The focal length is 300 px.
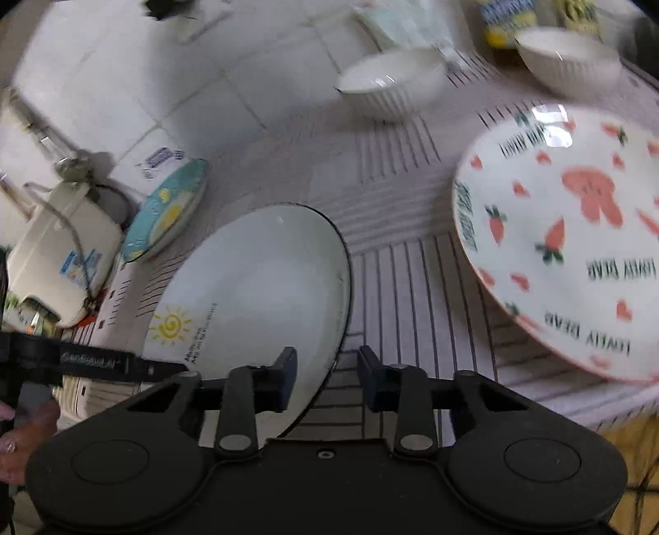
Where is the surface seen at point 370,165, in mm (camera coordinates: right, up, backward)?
(42, 112, -266)

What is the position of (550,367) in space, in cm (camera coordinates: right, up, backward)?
(11.5, -4.2, -12.0)

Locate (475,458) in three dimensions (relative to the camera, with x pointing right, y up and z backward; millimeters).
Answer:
(30, -34, -48)

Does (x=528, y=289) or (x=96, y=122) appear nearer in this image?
(x=528, y=289)

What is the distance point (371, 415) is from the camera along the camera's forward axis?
0.153 m

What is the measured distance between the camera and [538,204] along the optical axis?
157 millimetres

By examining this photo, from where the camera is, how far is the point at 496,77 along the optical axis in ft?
0.827

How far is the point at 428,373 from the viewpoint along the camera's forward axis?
153 millimetres

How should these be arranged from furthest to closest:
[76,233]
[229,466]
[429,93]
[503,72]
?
[76,233] → [503,72] → [429,93] → [229,466]

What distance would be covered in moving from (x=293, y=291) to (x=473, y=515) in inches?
7.91

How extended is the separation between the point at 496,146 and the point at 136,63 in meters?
0.500

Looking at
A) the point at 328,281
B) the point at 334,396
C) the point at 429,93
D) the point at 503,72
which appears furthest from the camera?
the point at 503,72

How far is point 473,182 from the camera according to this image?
167mm

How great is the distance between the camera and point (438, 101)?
0.272 meters

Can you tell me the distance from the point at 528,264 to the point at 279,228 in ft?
0.617

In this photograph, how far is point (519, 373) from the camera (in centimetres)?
12.7

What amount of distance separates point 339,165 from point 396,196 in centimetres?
8.9

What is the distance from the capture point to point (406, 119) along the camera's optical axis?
268mm

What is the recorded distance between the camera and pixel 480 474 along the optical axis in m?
0.043

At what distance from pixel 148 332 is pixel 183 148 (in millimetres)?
377

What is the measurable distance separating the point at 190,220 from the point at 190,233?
27mm

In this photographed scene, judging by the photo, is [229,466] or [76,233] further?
[76,233]

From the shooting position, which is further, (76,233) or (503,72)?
(76,233)
